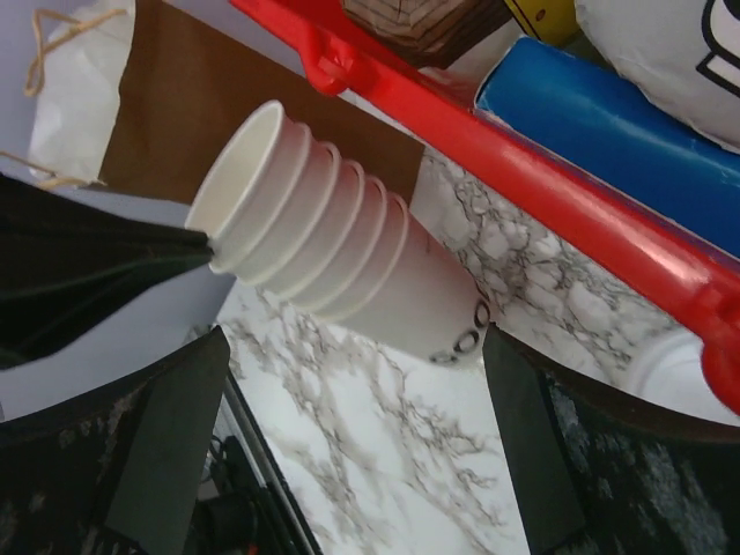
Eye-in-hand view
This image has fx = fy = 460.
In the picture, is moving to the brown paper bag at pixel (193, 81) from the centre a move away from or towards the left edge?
Towards
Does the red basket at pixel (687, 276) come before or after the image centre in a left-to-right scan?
After
